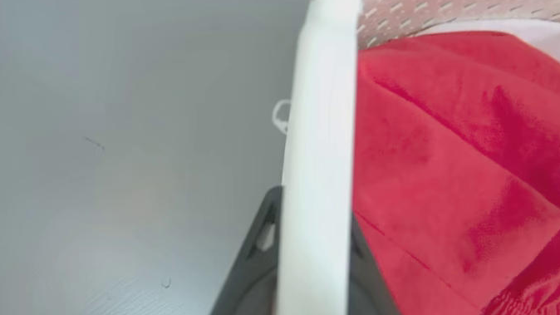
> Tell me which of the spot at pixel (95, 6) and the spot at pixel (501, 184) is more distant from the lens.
spot at pixel (95, 6)
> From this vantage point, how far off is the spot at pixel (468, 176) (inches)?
4.6
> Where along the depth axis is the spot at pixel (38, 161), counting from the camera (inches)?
8.9
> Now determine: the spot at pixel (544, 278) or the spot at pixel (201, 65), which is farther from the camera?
spot at pixel (201, 65)
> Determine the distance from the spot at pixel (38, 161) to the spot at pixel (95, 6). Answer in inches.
3.6
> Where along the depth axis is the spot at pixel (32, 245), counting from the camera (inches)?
9.0
